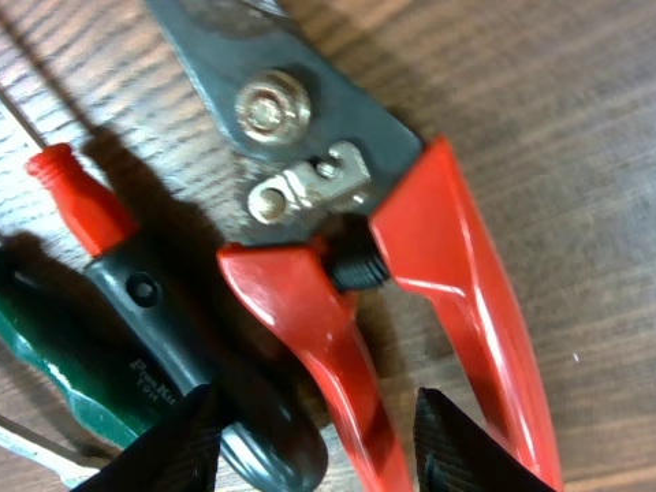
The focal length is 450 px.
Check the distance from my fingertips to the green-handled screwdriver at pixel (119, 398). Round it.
5 cm
